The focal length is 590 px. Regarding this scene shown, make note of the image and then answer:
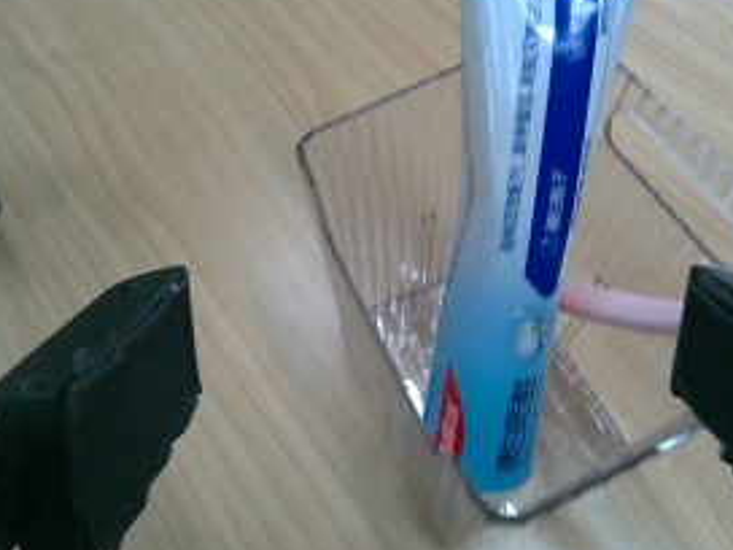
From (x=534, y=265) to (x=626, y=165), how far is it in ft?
0.191

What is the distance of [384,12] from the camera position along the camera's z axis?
0.357 m

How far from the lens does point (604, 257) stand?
0.681 feet

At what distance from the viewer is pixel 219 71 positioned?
333 mm

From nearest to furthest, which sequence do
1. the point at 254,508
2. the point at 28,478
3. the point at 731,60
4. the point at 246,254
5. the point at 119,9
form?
1. the point at 28,478
2. the point at 254,508
3. the point at 246,254
4. the point at 731,60
5. the point at 119,9

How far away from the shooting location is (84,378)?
66 millimetres

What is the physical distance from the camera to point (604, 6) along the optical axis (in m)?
0.138

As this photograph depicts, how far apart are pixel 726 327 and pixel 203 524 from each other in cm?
18.7

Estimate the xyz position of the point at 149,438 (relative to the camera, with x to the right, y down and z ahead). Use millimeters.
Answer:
(-29, 22, 80)

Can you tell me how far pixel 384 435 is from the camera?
224mm

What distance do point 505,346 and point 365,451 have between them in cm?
8.8

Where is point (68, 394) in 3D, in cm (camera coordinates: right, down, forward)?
(-3.1, 1.3, 6.3)

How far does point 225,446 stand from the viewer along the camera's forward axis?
225mm

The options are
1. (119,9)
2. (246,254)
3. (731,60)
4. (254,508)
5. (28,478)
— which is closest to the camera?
(28,478)

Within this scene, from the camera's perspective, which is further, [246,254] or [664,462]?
[246,254]

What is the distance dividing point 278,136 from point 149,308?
0.237 metres

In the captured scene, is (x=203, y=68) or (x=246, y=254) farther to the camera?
(x=203, y=68)

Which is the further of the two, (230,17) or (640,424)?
(230,17)

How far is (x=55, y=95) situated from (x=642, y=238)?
31.1 centimetres

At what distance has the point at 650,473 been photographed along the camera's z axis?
0.700 feet

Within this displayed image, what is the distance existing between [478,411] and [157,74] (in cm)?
27.3

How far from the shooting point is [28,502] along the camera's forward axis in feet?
0.212

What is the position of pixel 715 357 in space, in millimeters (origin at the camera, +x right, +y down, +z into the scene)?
(52, 12, 85)
